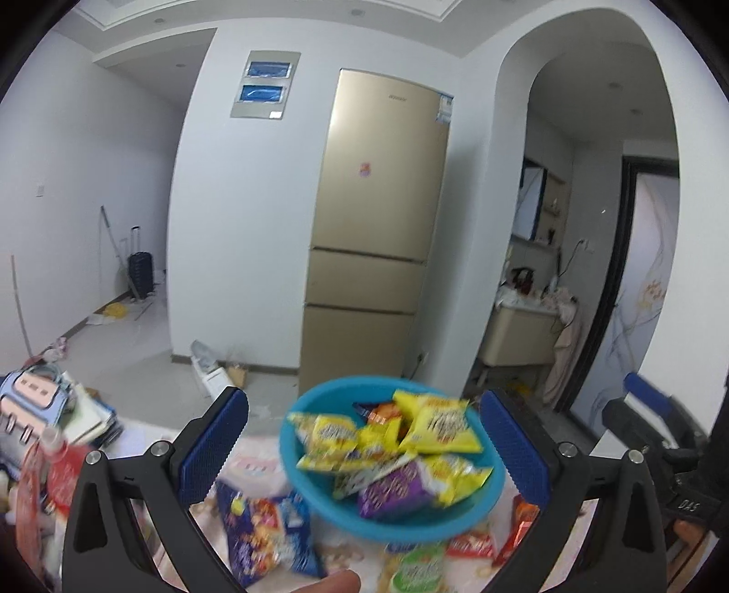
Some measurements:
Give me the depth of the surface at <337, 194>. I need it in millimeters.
1057
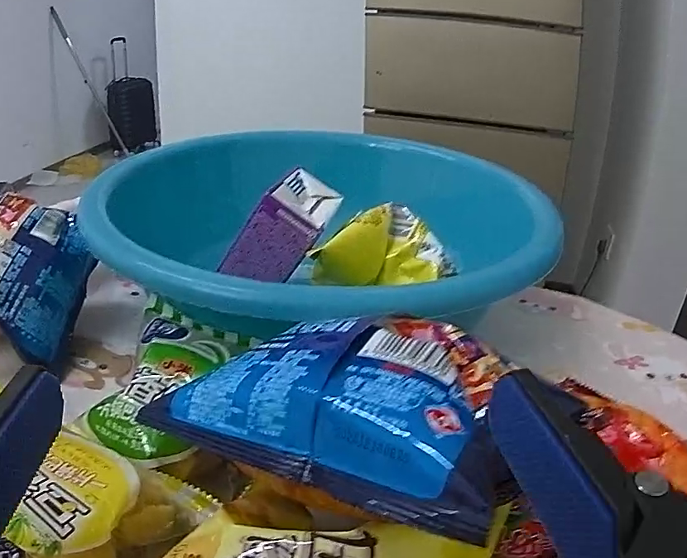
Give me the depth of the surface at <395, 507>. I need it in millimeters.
125
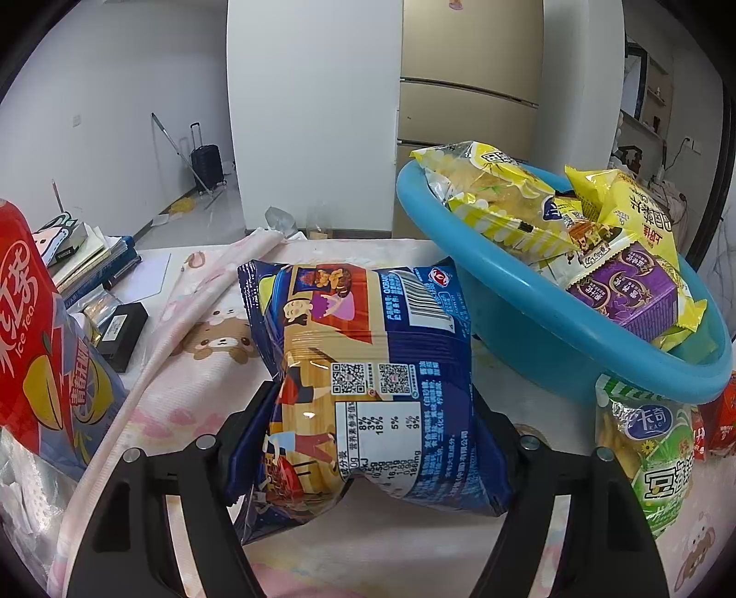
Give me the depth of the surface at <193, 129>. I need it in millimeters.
2087
